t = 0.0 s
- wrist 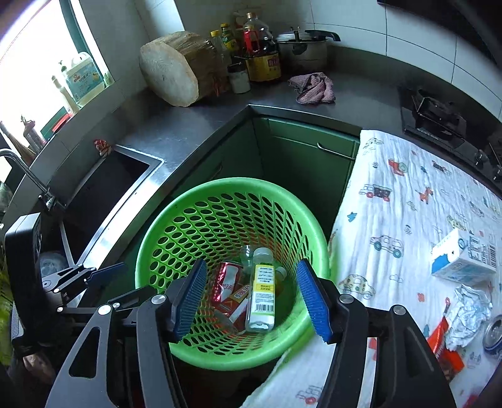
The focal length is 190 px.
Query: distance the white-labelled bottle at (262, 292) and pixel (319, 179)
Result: Going straight from the white-labelled bottle at (262, 292) to pixel (319, 179) covers 0.428 metres.
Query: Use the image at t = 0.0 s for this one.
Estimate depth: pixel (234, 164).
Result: In camera coordinates, pixel (234, 164) has a depth of 0.568 metres.
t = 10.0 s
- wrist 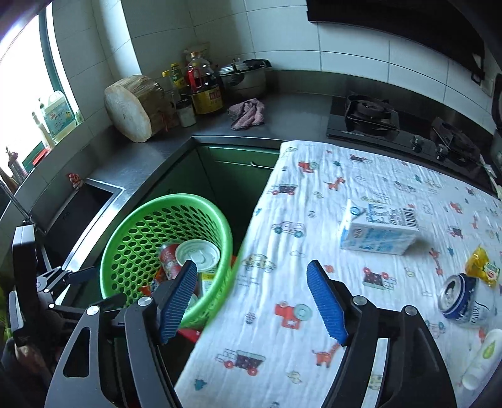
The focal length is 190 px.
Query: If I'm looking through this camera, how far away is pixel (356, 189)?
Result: The camera depth at pixel (356, 189) is 0.319 metres.
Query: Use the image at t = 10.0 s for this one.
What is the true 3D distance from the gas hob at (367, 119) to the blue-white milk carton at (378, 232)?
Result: distance from the gas hob at (367, 119) to the blue-white milk carton at (378, 232) is roughly 0.512 metres
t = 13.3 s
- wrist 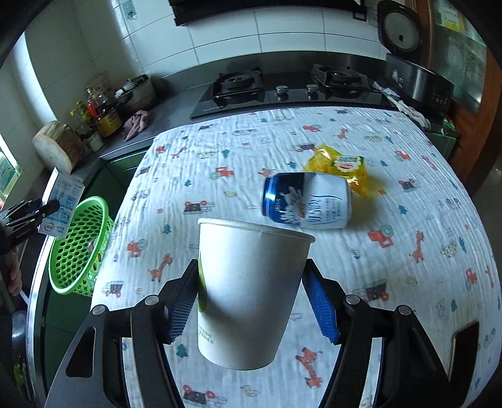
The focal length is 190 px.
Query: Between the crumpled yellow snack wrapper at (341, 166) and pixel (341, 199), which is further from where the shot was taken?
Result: Depth comparison of pixel (341, 199) and the crumpled yellow snack wrapper at (341, 166): the farther is the crumpled yellow snack wrapper at (341, 166).
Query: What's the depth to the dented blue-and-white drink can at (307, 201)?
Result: The camera depth at the dented blue-and-white drink can at (307, 201) is 0.223 metres.
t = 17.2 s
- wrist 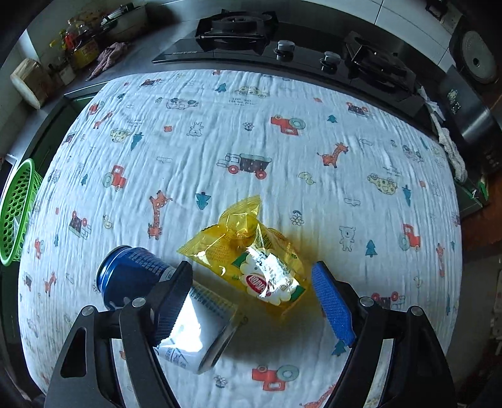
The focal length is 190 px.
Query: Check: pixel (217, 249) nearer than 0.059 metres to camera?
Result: no
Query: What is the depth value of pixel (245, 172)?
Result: The camera is separated from pixel (245, 172) by 0.199 metres.
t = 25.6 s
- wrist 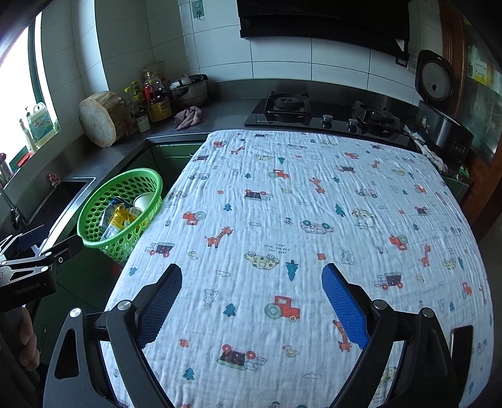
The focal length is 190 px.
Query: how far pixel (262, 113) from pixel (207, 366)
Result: The distance separating pixel (262, 113) and pixel (207, 366) is roughly 0.842 metres.
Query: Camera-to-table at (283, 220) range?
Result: In this image, the depth of the table at (283, 220) is roughly 0.325 metres.
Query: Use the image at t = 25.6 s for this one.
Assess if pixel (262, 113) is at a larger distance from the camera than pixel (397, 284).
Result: yes
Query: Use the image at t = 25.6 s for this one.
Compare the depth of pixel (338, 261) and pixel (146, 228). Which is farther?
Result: Between pixel (338, 261) and pixel (146, 228), the one lying at greater depth is pixel (146, 228).
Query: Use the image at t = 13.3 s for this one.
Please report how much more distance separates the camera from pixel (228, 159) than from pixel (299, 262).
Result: Along the optical axis, pixel (228, 159) lies beyond pixel (299, 262) by 0.276 metres.
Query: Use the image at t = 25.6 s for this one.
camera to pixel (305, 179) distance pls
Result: Measured from the camera, pixel (305, 179) is 0.395 metres away.
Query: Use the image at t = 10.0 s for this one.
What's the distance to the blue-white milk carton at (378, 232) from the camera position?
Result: The blue-white milk carton at (378, 232) appears at a camera distance of 0.203 metres.
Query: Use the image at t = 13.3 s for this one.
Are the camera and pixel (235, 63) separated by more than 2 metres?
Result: no
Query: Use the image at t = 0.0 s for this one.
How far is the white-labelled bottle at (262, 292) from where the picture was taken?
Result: The picture puts the white-labelled bottle at (262, 292) at a depth of 0.285 metres.
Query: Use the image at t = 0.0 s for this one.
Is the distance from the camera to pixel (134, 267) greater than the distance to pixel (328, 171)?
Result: no
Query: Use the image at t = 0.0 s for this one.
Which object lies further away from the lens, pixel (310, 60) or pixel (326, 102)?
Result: Between pixel (310, 60) and pixel (326, 102), the one lying at greater depth is pixel (310, 60).
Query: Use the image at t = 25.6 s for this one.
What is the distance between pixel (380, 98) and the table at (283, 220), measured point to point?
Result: The estimated distance from the table at (283, 220) to pixel (380, 98) is 1.028 metres.
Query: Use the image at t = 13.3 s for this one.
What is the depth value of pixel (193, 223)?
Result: The camera's distance to pixel (193, 223) comes out to 0.290 metres.
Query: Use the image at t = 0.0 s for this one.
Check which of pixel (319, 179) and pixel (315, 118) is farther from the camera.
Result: Comparing how far pixel (319, 179) and pixel (315, 118) are from the camera, the farther is pixel (319, 179).
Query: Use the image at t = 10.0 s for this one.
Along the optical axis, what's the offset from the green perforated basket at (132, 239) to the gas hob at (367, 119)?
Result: From the viewpoint, the gas hob at (367, 119) is farther than the green perforated basket at (132, 239) by approximately 0.146 metres.
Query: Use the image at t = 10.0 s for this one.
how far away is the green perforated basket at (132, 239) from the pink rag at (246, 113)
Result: The distance from the pink rag at (246, 113) to the green perforated basket at (132, 239) is 0.512 metres.
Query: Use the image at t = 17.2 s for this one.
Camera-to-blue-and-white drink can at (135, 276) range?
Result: In camera coordinates, the blue-and-white drink can at (135, 276) has a depth of 0.112 metres.
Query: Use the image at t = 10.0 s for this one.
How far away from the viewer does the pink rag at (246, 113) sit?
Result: The camera depth at the pink rag at (246, 113) is 0.586 metres.
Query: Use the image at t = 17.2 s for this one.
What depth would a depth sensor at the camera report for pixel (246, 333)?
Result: In camera coordinates, pixel (246, 333) has a depth of 0.148 metres.
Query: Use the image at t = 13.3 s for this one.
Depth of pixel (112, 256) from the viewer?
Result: Relative to the camera, pixel (112, 256) sits at a depth of 0.280 metres.
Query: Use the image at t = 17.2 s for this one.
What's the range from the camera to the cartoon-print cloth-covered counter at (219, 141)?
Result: The cartoon-print cloth-covered counter at (219, 141) sits 0.212 metres from the camera.
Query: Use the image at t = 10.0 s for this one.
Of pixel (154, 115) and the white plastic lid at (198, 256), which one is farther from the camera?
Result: Measured from the camera, the farther of the white plastic lid at (198, 256) and pixel (154, 115) is pixel (154, 115).
